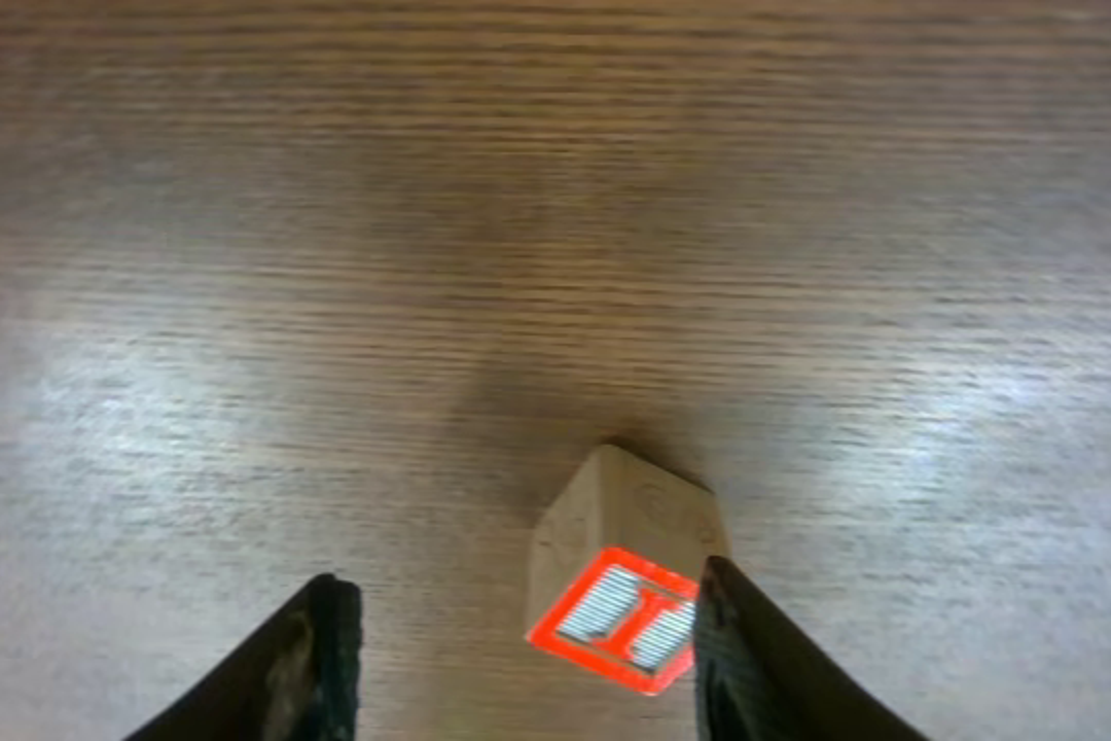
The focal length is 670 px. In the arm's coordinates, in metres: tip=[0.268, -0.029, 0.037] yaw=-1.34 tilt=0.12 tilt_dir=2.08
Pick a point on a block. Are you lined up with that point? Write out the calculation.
Block: pixel (628, 534)
Going straight down, the gripper lands at: (525, 425)
Error right in the picture ~ 0.021 m
Error up in the picture ~ -0.007 m
Picture right, in the arm's axes = (cos(yaw), sin(yaw)) = (cos(-1.34), sin(-1.34)) = (0.229, -0.973)
Picture up, in the arm's axes = (-sin(yaw), cos(yaw)) = (0.973, 0.229)
Move = error right * picture right + error up * picture up = 0.021 * (0.229, -0.973) + (-0.007) * (0.973, 0.229) = (-0.002, -0.022) m
New position = tip + move = (0.268, -0.029) + (-0.002, -0.022) = (0.266, -0.051) m
Distance to move = sqrt((-0.002)**2 + (-0.022)**2) = 0.022 m
Lined up (within 0.02 m)? 0.022 >= 0.02, so no
